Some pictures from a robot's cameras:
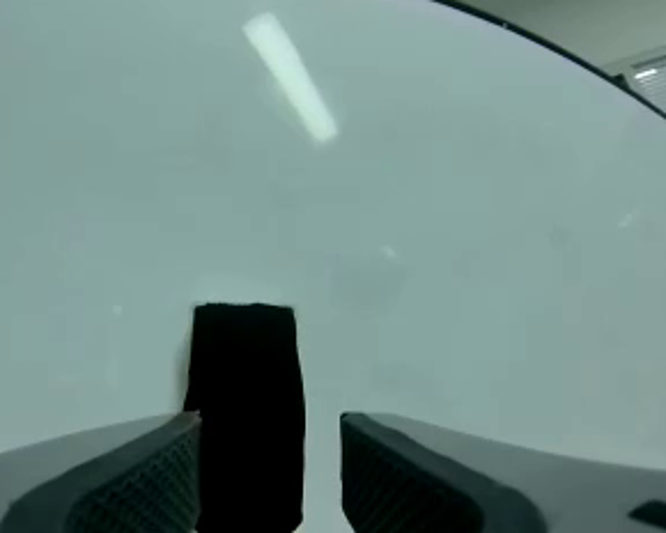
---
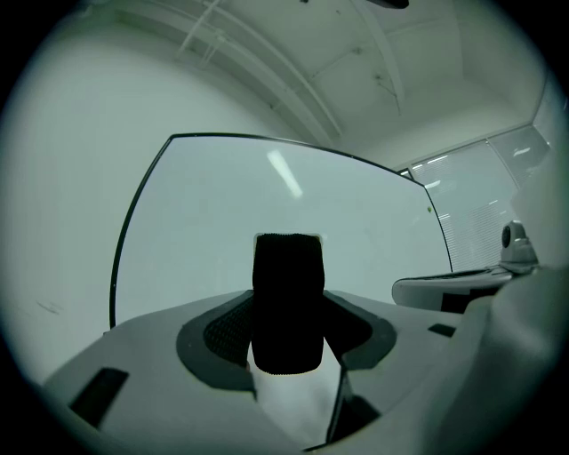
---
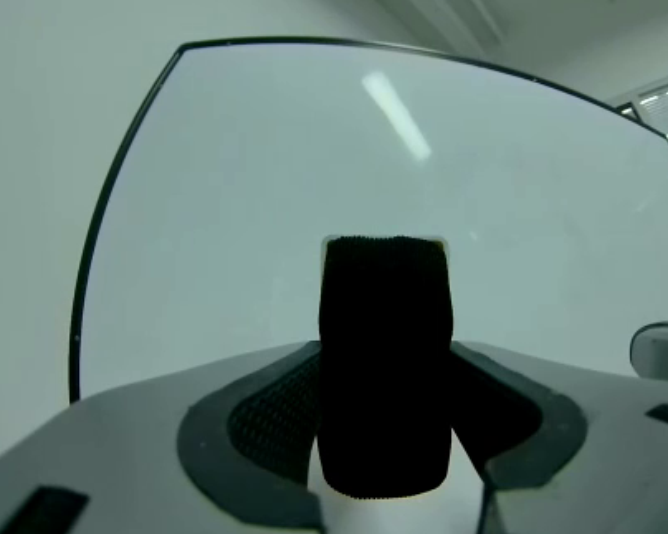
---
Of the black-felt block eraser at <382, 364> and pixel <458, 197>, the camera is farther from pixel <458, 197>.
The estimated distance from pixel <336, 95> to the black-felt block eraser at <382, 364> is 304 millimetres.
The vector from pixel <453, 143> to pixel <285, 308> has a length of 262 millimetres.
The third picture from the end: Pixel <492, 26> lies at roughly 372 millimetres from the camera.
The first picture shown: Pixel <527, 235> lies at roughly 286 millimetres from the camera.
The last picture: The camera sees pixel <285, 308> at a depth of 225 millimetres.
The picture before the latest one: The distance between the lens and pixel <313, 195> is 321 millimetres.
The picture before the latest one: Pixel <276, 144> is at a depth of 365 millimetres.
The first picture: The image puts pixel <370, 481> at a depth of 89 millimetres.
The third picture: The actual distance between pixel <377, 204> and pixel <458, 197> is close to 92 millimetres.
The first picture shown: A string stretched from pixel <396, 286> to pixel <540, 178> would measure 205 millimetres.
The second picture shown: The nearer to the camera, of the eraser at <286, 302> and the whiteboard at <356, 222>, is the eraser.
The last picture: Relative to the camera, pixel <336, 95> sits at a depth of 265 millimetres.
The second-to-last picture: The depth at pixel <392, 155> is 1441 millimetres.
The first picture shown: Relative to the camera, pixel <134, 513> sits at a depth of 59 millimetres.
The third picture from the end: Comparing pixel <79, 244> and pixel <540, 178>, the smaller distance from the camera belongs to pixel <79, 244>.
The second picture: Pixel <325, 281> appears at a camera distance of 249 millimetres.
